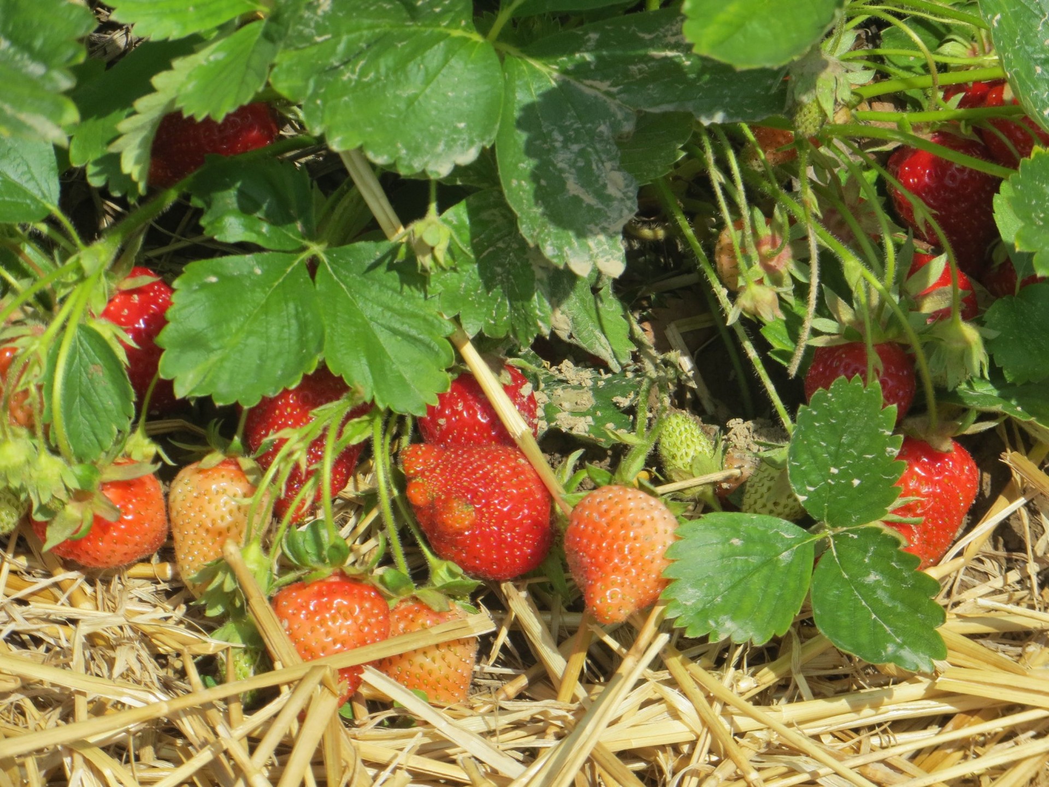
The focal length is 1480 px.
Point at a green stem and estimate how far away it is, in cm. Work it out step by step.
Pixel: (725, 310)
Edge pixels: (662, 177), (788, 433)
Span in the image = √((788 − 662)² + (433 − 177)²) = 285 px
Real span ≈ 7.1 cm
Distance = focal length × real span / span in the image = 1480 × 7.1 / 285 = 36.9 cm
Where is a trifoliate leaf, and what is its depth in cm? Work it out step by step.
Pixel: (564, 167)
Edge pixels: (531, 60), (600, 270)
Span in the image = √((600 − 531)² + (270 − 60)²) = 221 px
Real span ≈ 4.9 cm
Distance = focal length × real span / span in the image = 1480 × 4.9 / 221 = 32.8 cm
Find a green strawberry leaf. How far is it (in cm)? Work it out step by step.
Pixel: (658, 69)
Edge pixels: (532, 44), (784, 103)
Span in the image = √((784 − 532)² + (103 − 44)²) = 259 px
Real span ≈ 5.7 cm
Distance = focal length × real span / span in the image = 1480 × 5.7 / 259 = 32.6 cm
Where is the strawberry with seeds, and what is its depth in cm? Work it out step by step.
Pixel: (479, 507)
Edge pixels: (404, 449), (544, 557)
Span in the image = √((544 − 404)² + (557 − 449)²) = 177 px
Real span ≈ 4.2 cm
Distance = focal length × real span / span in the image = 1480 × 4.2 / 177 = 35.1 cm
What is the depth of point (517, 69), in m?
0.33
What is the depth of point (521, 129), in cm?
32.5
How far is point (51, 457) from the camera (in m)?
0.33
